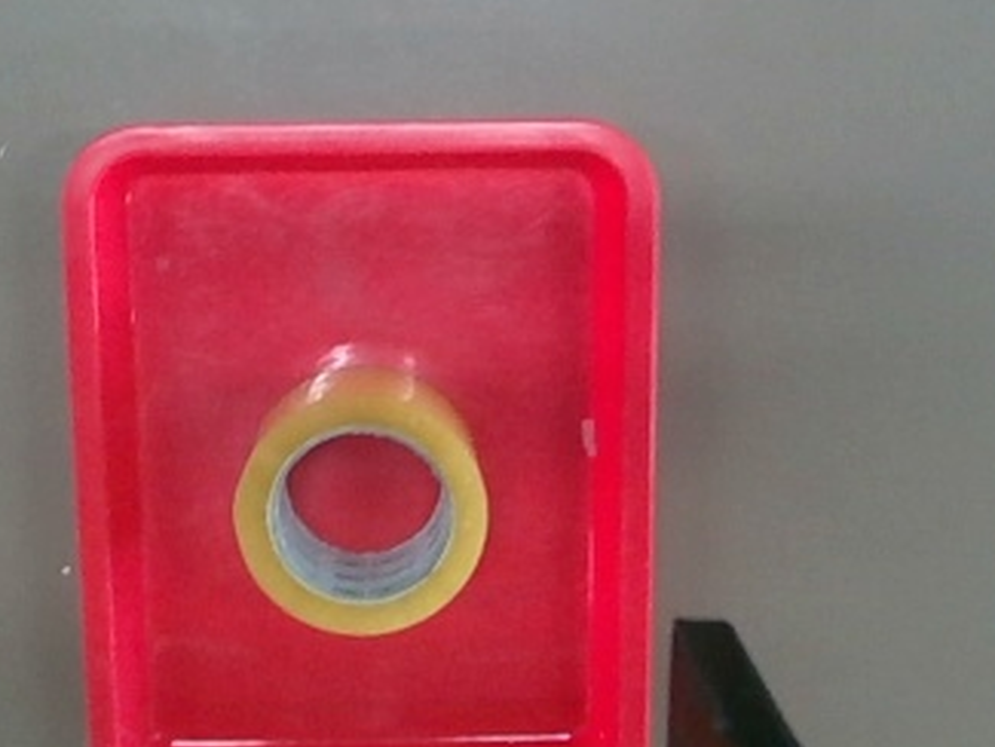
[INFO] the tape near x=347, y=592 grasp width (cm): 11.1
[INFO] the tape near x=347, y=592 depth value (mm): 538
